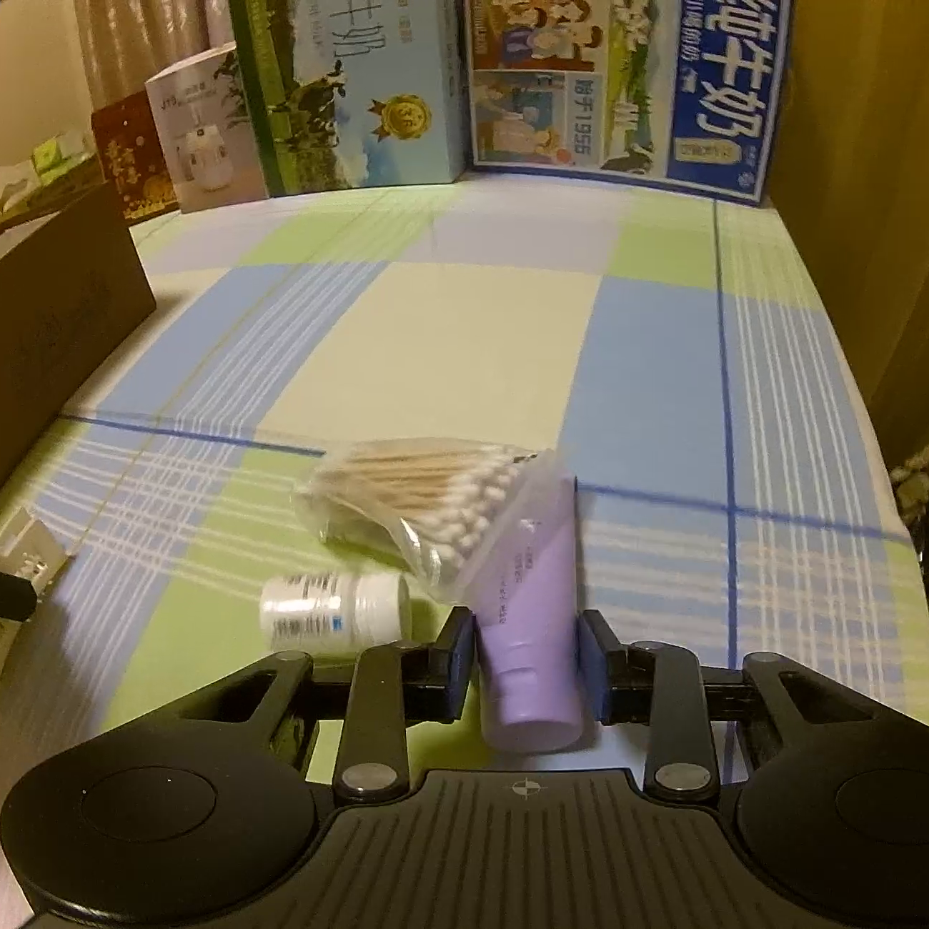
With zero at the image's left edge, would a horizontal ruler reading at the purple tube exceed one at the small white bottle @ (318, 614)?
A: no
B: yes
B

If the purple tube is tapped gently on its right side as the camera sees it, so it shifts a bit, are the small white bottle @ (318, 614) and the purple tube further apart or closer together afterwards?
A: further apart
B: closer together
B

